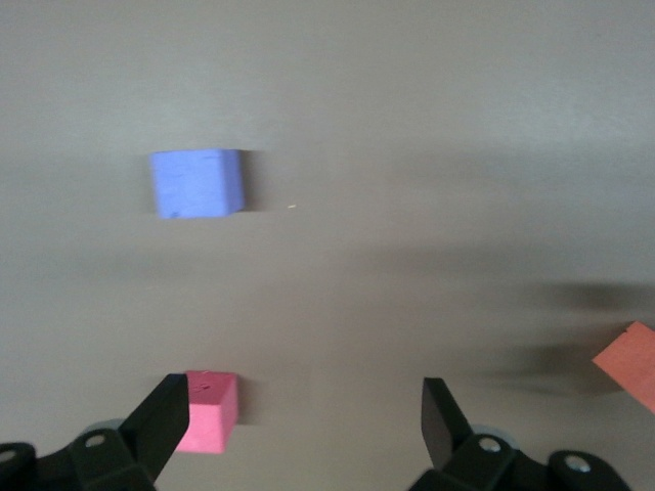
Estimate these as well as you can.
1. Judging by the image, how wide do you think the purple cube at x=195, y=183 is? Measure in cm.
8.2
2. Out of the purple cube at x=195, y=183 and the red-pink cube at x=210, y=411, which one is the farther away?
red-pink cube
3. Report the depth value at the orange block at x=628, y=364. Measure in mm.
395
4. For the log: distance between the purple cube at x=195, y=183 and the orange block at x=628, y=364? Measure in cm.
45.5
